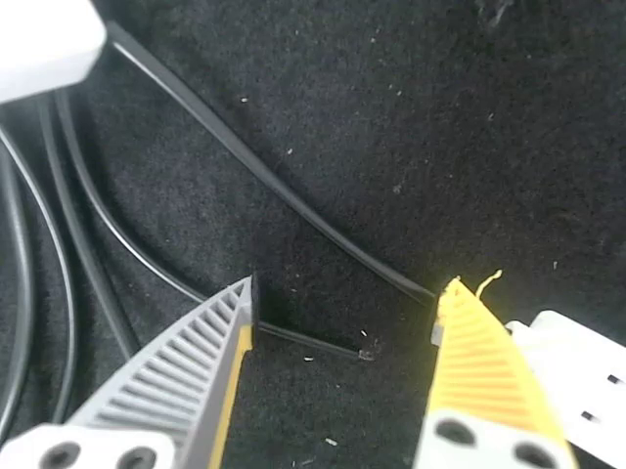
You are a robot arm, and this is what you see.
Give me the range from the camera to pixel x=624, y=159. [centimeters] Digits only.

12.8

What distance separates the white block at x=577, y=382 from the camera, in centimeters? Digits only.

13.0

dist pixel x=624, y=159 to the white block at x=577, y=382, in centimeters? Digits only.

6.6

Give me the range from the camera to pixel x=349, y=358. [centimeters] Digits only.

13.0

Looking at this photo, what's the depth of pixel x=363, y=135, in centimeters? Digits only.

12.2

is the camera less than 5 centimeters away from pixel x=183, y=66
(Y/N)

N

